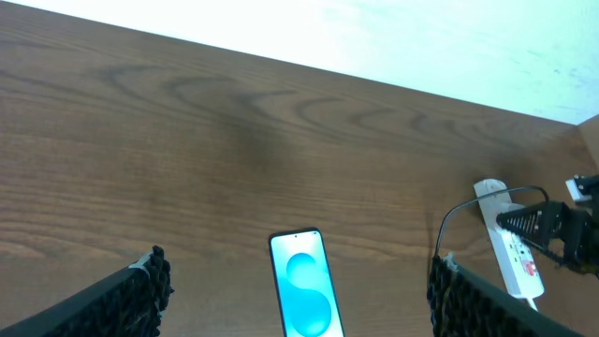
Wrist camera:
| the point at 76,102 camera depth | 40.2 cm. |
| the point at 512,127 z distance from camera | 71.8 cm. |
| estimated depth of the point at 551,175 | 69.0 cm. |
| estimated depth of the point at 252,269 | 38.8 cm. |
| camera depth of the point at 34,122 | 37.5 cm. |
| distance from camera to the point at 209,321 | 34.8 cm. |
